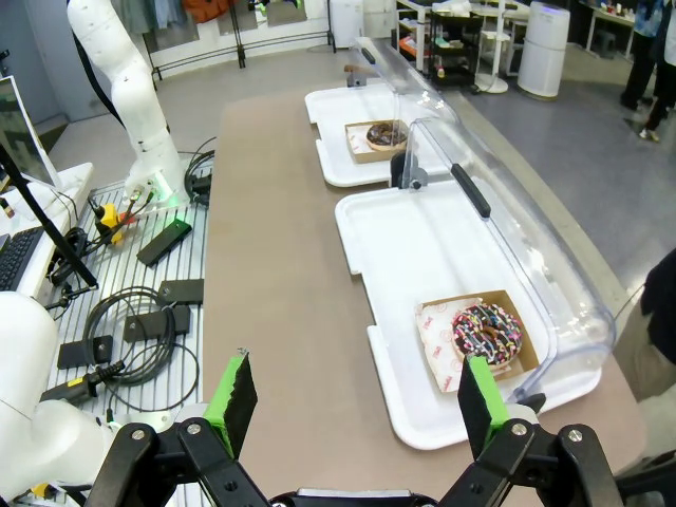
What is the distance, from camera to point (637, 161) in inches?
91.69

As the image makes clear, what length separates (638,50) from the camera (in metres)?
2.537

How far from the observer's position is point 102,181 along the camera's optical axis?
244.7 centimetres

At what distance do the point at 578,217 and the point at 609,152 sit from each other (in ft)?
3.425

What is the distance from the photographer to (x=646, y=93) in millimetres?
2925

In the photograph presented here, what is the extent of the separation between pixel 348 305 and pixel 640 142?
3.482 meters

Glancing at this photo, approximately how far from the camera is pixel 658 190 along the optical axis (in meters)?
2.091

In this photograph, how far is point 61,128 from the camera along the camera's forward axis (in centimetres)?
337.1

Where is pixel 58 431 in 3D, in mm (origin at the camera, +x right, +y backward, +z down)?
(-322, -325, 195)

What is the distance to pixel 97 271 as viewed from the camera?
0.854 meters

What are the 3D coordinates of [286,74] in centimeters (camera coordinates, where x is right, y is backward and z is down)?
(-49.0, -329.7, -176.3)

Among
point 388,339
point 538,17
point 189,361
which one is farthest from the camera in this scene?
point 538,17

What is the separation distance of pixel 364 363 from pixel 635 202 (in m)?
2.527

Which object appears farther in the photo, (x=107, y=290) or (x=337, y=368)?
(x=107, y=290)

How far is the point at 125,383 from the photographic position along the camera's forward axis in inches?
25.25

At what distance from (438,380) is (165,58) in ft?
14.626

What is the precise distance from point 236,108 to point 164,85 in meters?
3.314

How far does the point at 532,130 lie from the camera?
2576 millimetres

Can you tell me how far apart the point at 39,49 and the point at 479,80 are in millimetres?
4433

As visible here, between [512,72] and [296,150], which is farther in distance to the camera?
[512,72]

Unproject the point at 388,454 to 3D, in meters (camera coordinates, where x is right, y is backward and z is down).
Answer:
(0.059, -0.419, 0.232)

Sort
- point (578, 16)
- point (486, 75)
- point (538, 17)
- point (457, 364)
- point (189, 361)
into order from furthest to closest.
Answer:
point (578, 16) > point (486, 75) > point (538, 17) > point (189, 361) > point (457, 364)

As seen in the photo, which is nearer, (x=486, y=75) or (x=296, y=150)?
(x=296, y=150)
